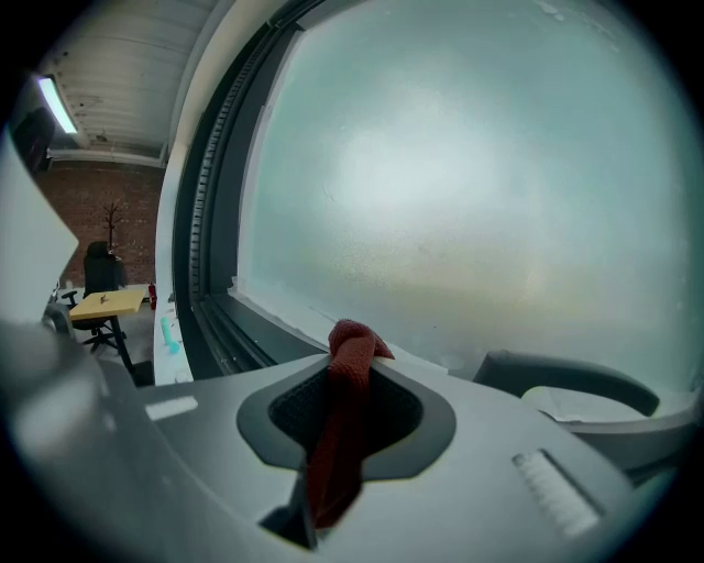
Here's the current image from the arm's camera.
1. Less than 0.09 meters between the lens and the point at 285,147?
no
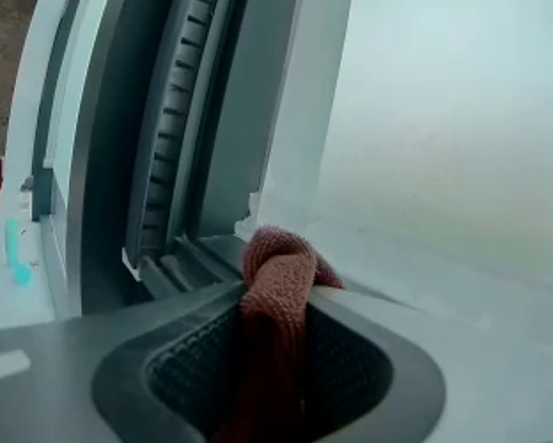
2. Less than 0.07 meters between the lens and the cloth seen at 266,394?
no
